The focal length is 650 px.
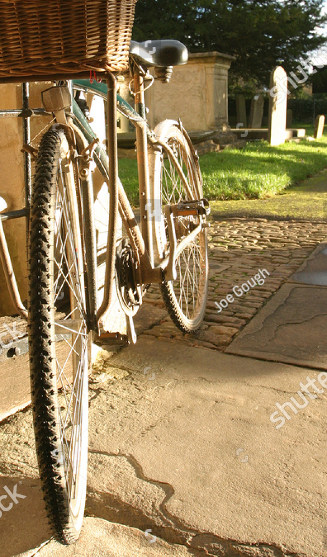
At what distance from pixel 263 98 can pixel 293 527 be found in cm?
2096

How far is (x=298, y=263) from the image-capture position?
4556mm

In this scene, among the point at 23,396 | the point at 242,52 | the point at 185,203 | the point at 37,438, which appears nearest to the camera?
the point at 37,438

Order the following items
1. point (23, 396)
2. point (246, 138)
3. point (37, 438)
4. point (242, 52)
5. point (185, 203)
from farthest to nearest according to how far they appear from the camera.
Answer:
point (242, 52) > point (246, 138) > point (185, 203) > point (23, 396) > point (37, 438)

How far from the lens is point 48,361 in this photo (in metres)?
1.51

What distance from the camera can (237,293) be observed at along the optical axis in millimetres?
3876

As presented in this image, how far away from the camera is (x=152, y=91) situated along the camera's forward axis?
41.1ft

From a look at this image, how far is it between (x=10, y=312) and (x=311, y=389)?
1.39m

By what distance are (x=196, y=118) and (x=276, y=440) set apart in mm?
10737

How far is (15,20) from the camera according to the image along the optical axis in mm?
1473

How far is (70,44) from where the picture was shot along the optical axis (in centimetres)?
151

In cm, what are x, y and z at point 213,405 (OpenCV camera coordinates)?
(18, 46, 244)

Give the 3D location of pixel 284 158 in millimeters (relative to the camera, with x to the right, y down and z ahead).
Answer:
(2007, -1999, 10803)

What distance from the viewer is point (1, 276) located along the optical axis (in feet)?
9.98

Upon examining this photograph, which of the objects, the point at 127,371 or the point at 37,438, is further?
the point at 127,371

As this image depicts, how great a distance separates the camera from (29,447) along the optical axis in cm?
215

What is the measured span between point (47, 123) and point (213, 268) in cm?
183

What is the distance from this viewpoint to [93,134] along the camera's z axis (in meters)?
1.97

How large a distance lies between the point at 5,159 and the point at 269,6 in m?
26.2

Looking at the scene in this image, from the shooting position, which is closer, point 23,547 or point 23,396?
point 23,547

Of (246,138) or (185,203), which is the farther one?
(246,138)

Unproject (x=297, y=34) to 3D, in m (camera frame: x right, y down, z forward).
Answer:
(5.73, -10.39, 27.41)

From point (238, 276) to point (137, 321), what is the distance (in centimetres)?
102
